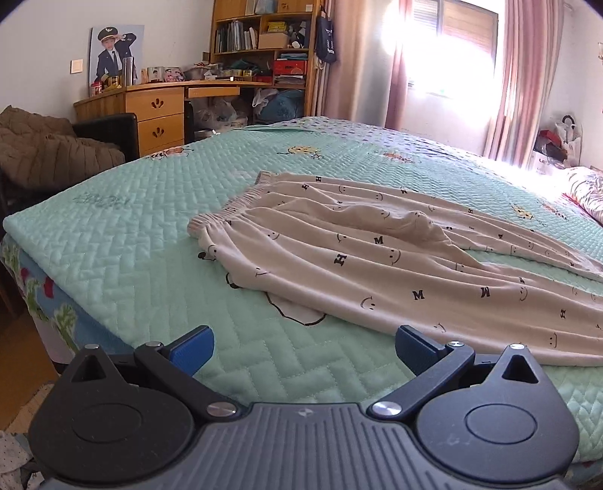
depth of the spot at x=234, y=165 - 515 mm
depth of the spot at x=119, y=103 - 928 mm
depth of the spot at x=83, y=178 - 716 mm
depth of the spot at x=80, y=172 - 700 mm
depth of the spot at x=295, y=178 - 438 mm
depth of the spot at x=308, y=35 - 1703 mm
